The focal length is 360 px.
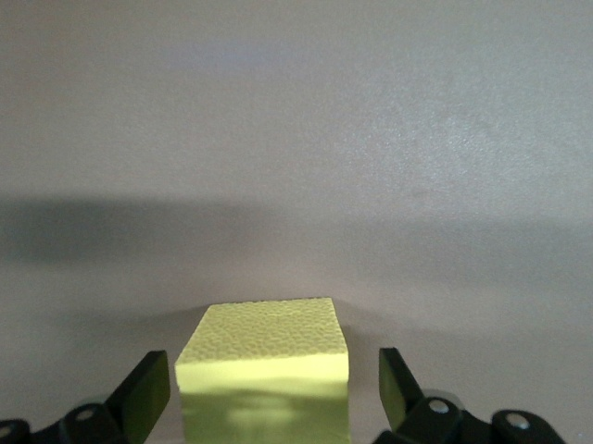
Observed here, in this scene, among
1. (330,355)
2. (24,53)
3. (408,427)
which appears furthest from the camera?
(24,53)

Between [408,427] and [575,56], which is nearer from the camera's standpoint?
[408,427]

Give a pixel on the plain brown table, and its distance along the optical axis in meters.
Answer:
[296,139], 0.169 meters

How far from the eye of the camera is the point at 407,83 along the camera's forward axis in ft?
0.548

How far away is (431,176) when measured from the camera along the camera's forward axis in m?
0.172

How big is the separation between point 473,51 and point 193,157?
14.0cm

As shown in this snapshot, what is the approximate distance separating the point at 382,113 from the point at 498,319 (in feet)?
0.390

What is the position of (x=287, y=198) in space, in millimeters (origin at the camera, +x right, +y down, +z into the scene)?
(-5, -12, 172)

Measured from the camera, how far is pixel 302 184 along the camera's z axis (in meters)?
0.171

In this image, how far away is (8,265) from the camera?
172mm

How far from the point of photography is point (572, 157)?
173 millimetres

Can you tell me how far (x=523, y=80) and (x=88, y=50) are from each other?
0.203 meters

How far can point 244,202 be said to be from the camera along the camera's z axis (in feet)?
0.562

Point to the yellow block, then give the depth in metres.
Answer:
(264, 370), 0.120 metres

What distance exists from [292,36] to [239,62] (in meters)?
0.027

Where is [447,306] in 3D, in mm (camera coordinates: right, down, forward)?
(75, 42, 179)

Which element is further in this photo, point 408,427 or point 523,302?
point 523,302

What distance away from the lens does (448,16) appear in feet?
0.539

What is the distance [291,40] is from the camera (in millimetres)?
164
